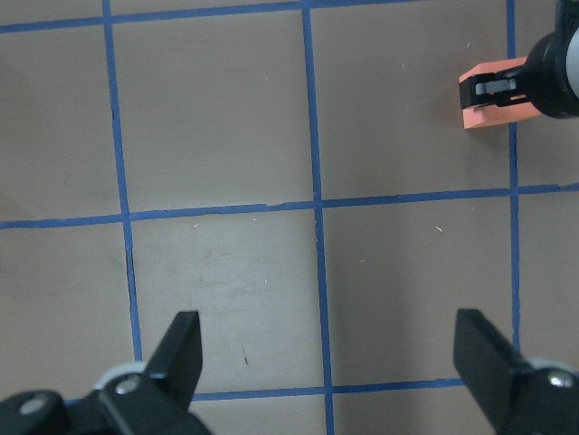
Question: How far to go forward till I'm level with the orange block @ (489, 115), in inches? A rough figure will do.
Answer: 13 in

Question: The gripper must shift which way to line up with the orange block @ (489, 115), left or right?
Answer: Right

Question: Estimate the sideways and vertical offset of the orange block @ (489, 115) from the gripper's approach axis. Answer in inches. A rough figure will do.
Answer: Right by 7 in, up by 3 in

